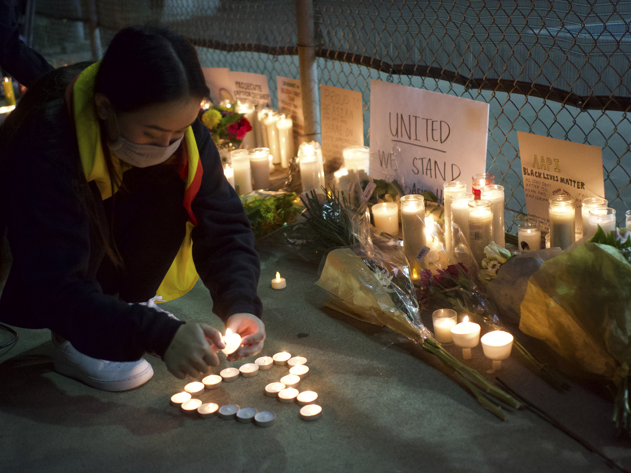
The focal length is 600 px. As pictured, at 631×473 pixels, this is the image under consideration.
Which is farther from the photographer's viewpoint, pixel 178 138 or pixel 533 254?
pixel 533 254

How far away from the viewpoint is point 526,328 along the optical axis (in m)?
1.96

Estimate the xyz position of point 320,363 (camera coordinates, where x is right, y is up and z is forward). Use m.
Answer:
(0.02, -0.45, 2.09)

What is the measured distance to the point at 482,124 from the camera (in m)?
2.60

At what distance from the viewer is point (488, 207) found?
2336 mm

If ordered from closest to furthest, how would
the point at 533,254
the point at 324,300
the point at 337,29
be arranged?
the point at 533,254, the point at 324,300, the point at 337,29

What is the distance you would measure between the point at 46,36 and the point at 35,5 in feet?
1.41

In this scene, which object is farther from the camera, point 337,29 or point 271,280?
point 337,29

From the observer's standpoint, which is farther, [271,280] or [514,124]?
[514,124]

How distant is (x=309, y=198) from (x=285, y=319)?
740mm

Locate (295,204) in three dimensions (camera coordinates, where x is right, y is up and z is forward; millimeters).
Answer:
(-113, 179, 3346)

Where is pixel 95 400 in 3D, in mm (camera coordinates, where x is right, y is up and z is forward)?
(-738, -551, 1987)

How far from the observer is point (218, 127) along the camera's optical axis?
388 centimetres

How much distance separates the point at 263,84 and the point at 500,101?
316cm

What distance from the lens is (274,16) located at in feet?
13.2

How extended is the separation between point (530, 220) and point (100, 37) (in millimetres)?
5415

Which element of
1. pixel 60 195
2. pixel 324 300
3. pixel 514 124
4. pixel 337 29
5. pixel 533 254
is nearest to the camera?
pixel 60 195

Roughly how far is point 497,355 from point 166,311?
1387 mm

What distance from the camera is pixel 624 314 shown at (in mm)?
1628

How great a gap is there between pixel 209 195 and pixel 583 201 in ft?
4.39

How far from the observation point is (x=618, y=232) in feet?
6.31

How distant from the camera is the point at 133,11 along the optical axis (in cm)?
574

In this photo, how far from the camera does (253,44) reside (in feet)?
14.1
